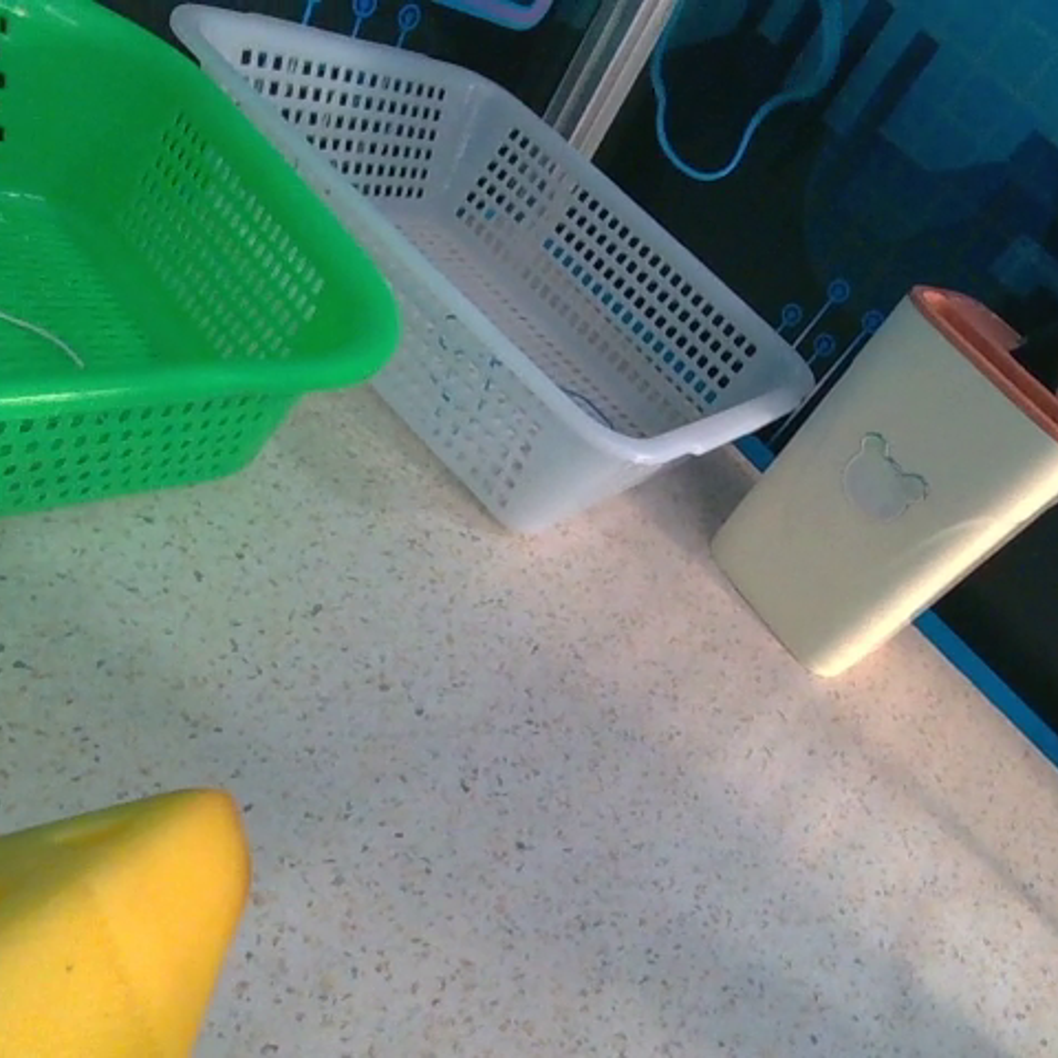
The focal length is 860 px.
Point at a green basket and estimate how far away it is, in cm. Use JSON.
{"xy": [137, 241], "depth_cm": 42.4}
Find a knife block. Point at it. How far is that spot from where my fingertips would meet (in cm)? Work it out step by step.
Where the fingertips would meet: pixel (666, 843), depth ~ 9.3 cm
Knife block: pixel (935, 450), depth ~ 44.8 cm
Ahead = object depth - fingertip depth = 44.8 - 9.3 = 35.5 cm
Right of the fingertips ~ 14.6 cm
Down from the fingertips ~ -7.5 cm
Straight-line distance = sqrt(ahead**2 + right**2 + down**2) = sqrt(35.5**2 + 14.6**2 + (-7.5)**2) = 39.1 cm
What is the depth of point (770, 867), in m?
0.398
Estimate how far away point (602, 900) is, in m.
0.338
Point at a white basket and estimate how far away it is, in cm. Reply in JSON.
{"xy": [574, 358], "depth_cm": 61.6}
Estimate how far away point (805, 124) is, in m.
0.653
